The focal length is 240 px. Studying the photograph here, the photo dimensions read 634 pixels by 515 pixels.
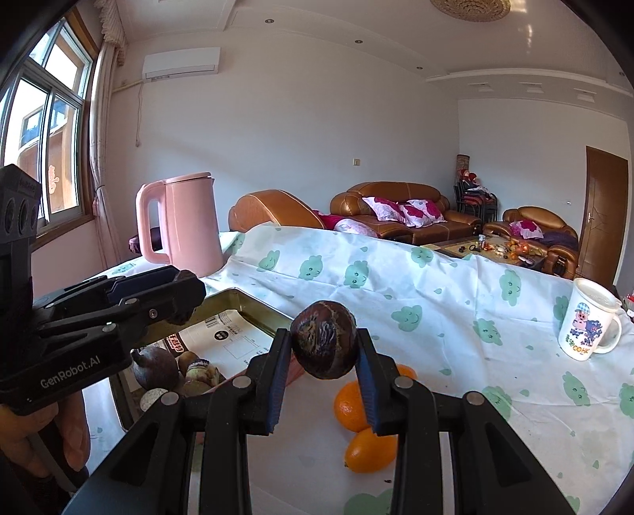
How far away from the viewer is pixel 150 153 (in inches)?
67.46

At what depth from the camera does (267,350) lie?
0.271m

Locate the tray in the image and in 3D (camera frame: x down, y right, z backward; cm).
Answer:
(238, 297), at (3.5, -11.5, -32.8)

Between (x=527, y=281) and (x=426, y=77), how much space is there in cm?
441.0

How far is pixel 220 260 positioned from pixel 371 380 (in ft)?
1.641

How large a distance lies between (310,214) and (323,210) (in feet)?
4.906

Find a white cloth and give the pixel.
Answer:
(436, 301)

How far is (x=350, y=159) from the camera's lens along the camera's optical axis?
2.812 meters

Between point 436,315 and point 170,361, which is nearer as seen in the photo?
point 170,361

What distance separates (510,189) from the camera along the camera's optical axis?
3030 mm

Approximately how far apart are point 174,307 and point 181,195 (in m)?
0.389

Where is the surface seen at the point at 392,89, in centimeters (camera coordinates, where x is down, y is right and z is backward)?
(-269.9, 106.9, -270.5)

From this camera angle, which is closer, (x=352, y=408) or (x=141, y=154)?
(x=352, y=408)

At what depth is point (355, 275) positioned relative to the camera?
0.437 meters

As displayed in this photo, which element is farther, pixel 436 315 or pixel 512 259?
pixel 512 259

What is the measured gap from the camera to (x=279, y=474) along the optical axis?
0.439 feet

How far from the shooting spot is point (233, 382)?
0.076 m

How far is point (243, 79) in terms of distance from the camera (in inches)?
73.56

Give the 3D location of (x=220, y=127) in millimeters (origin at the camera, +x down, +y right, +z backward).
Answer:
(-1457, -1002, -1975)
